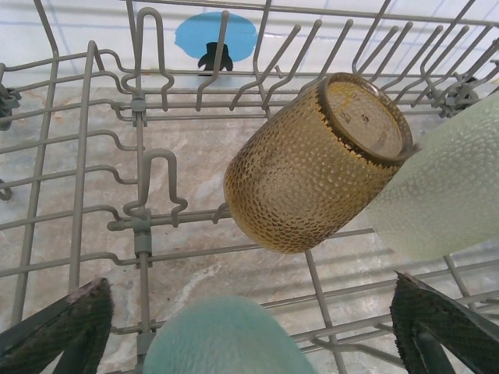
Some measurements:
To push the pale green cup at x=444, y=188 toward the bumpy amber cup at x=312, y=167, should I put my hand on the left or right side of the pale green cup at x=444, y=188, as seen from the camera? -> Right
Looking at the front of a transparency of this image, is the bumpy amber cup at x=312, y=167 on the left or right of the pale green cup at x=444, y=188? -> Left
